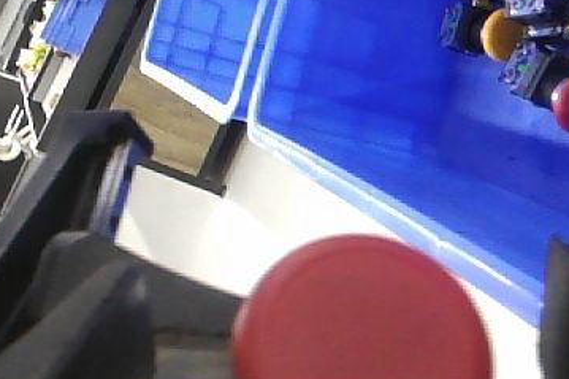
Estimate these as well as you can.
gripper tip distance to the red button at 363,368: 0.01 m
